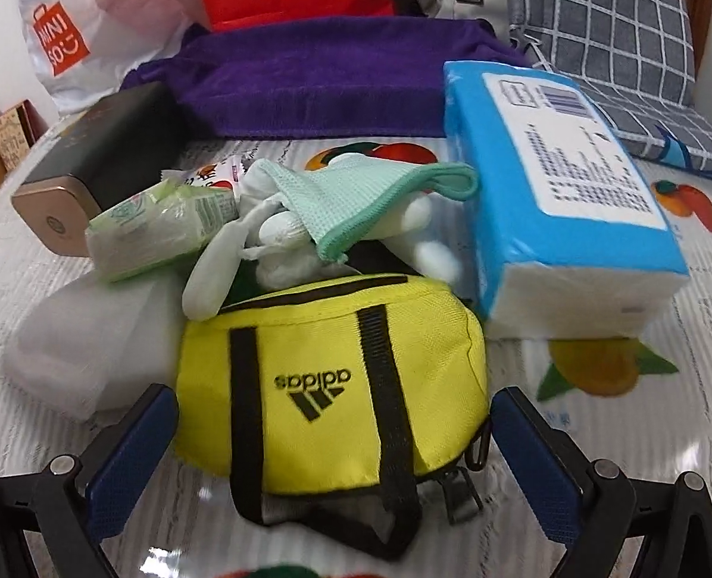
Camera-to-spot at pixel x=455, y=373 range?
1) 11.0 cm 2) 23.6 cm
1
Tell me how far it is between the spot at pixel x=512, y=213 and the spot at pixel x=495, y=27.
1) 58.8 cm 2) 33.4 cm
2
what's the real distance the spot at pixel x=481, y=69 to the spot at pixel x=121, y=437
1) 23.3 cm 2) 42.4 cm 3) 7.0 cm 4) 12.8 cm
1
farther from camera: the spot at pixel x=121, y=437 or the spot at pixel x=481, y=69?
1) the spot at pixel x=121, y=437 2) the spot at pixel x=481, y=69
2
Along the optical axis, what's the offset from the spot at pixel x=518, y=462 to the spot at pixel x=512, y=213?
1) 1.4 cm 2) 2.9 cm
2
